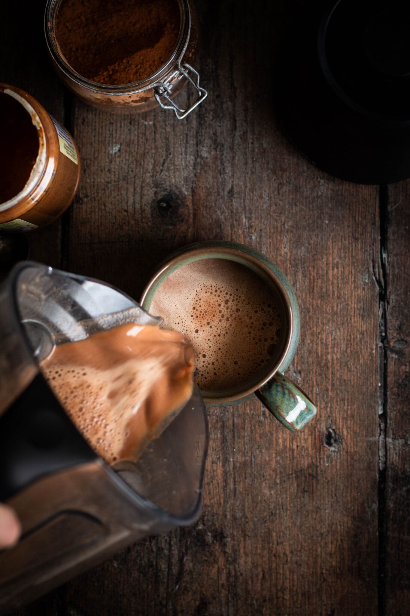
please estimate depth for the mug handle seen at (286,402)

Roughly 31.4 cm

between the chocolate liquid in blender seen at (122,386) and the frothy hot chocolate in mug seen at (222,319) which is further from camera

The frothy hot chocolate in mug

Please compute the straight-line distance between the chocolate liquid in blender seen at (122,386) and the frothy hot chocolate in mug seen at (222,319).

Roughly 8.0 cm

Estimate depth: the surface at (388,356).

Roughly 37.6 cm

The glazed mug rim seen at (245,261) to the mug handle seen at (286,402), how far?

Roughly 8.1 cm

